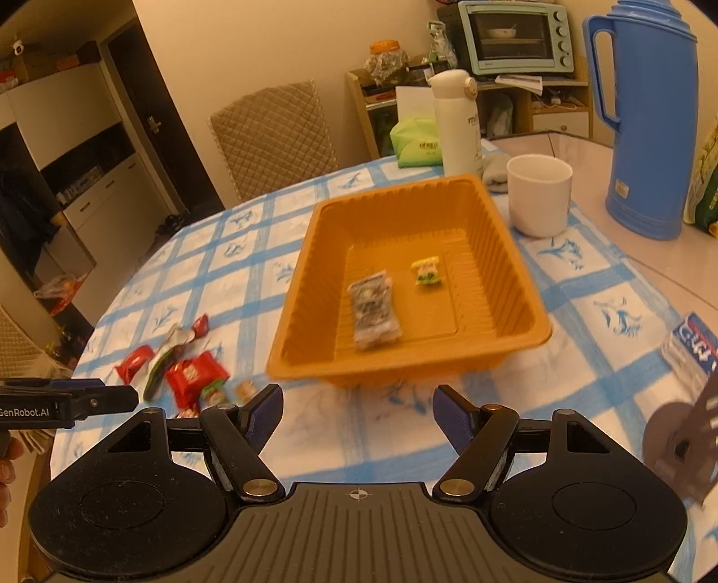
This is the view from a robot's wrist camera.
Is the small yellow-green candy at (427, 270) set back farther from the camera than the white flask at (458, 121)?
Nope.
the spot at (501, 60) vs the orange tray at (310, 287), which is further away
The spot at (501, 60).
Need to know if the white cup at (539, 200) is further from the camera than the spot at (407, 398).
Yep.
How far into the scene is the silver packet at (374, 310), counting from the camera? Use millimetres. Roughly is fine.
About 325 millimeters.
Estimate how far from the lens the spot at (365, 213) is. Use millimetres. Roughly is fine.
About 423 millimeters.
